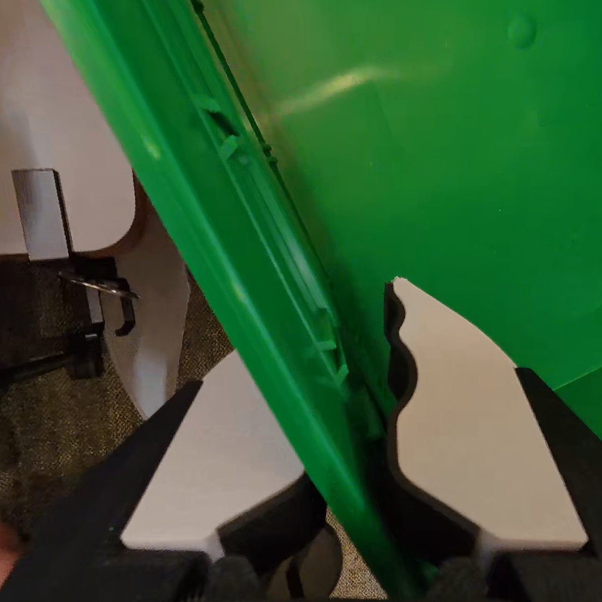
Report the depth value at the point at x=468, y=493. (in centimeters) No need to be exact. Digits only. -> 6
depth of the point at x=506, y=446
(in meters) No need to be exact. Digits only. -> 0.07
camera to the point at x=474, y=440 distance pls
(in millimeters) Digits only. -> 73
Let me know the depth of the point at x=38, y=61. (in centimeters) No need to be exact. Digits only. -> 24
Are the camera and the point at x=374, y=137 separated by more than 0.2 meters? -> no
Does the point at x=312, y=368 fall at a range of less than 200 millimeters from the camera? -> yes
